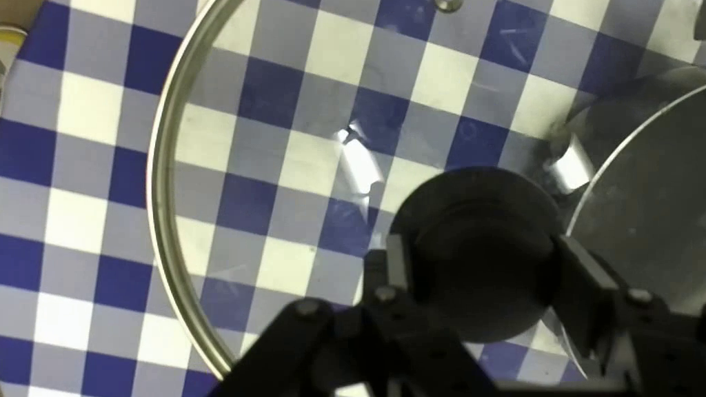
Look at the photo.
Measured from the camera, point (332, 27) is 368 millimetres away.
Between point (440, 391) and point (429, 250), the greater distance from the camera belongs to point (429, 250).
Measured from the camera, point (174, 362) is 444 millimetres away.
